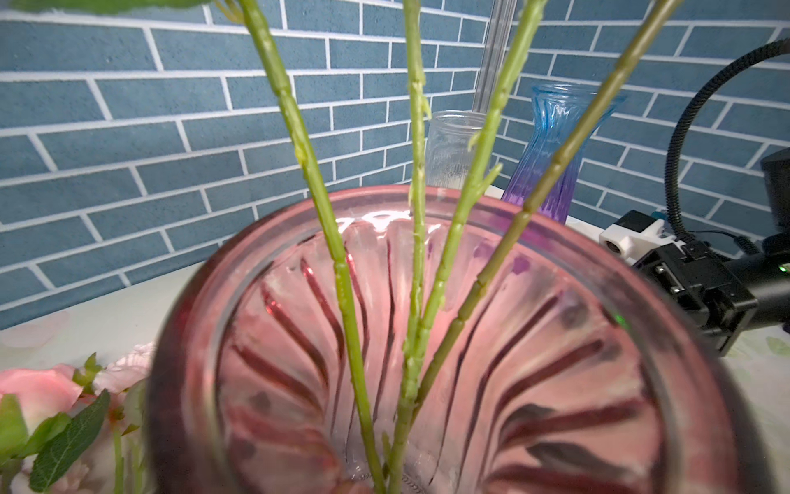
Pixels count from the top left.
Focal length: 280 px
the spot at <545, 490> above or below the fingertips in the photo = below
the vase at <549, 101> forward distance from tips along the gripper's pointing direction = 303 mm
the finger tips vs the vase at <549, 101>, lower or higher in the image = lower
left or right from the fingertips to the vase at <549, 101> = right
